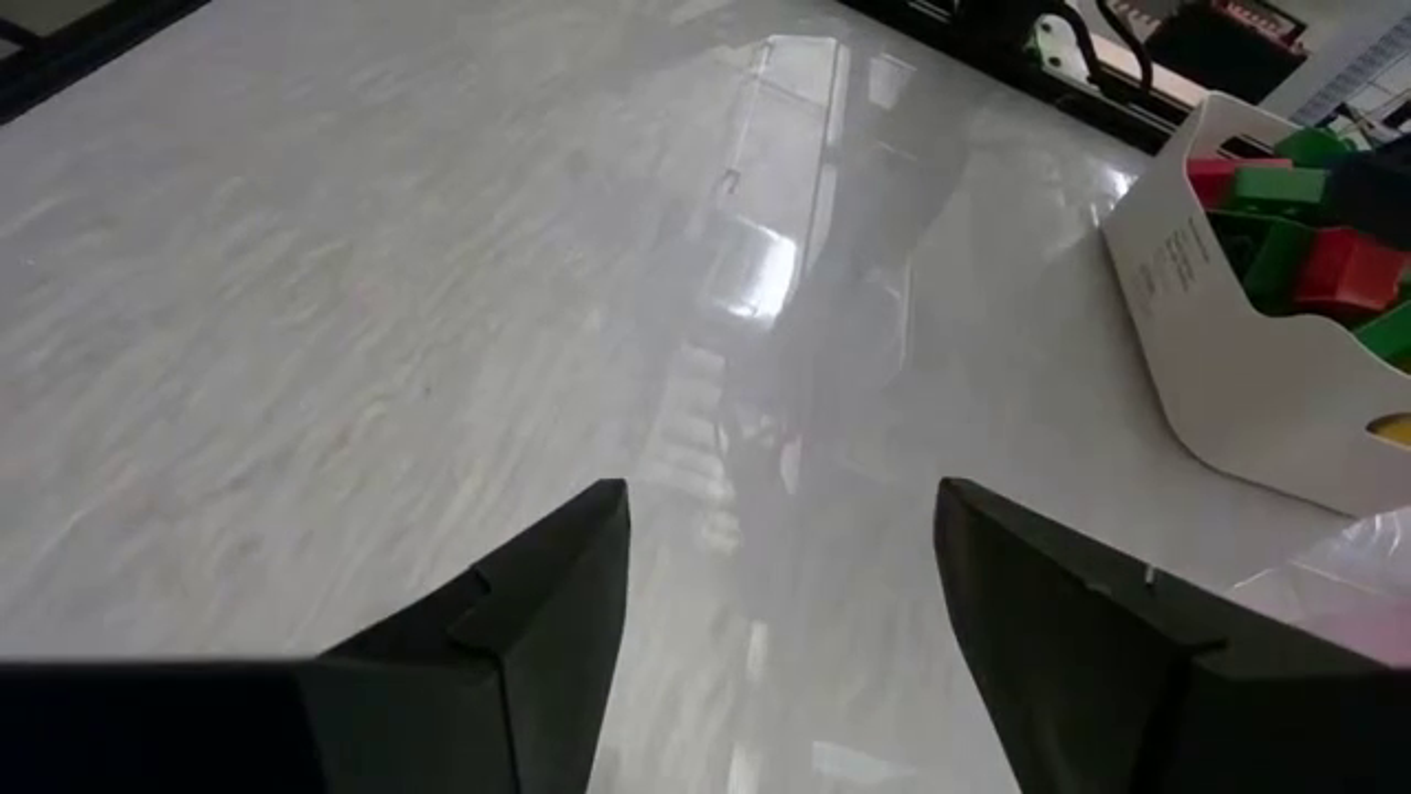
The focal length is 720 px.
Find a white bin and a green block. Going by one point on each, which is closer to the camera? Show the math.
White bin: at (1275, 389), depth ~ 28.7 cm
Green block: at (1310, 146), depth ~ 37.2 cm
Compare the depths: 28.7 < 37.2
Closer to the camera: white bin
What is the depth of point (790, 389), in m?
0.271
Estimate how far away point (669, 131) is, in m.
0.339
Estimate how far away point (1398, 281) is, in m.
0.289
